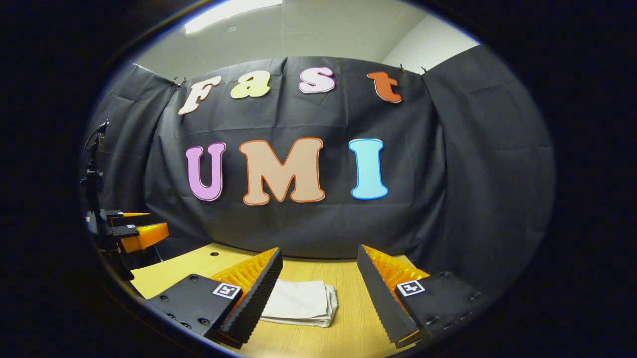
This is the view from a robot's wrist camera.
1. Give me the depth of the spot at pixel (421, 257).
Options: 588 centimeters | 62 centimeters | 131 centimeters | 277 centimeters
62 centimeters
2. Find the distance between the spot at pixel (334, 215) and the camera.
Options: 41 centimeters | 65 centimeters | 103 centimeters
65 centimeters
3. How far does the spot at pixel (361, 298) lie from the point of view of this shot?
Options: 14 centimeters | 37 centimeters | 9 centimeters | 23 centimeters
37 centimeters
